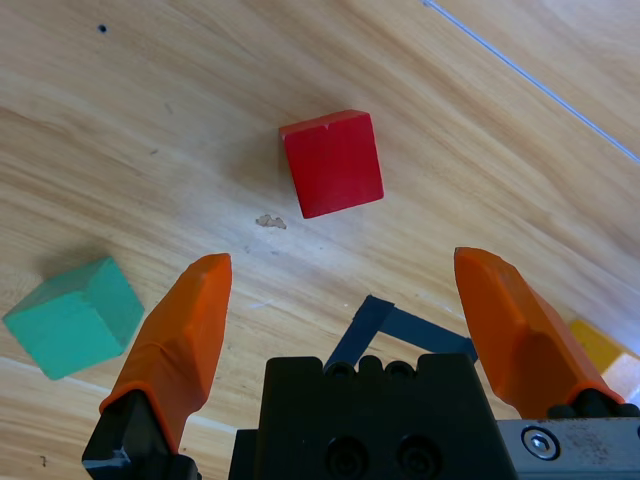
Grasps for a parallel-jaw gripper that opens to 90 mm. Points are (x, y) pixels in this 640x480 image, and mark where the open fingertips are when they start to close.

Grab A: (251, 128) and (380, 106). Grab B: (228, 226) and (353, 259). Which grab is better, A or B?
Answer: A

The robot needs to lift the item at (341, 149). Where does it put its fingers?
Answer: [[267, 173], [382, 142]]

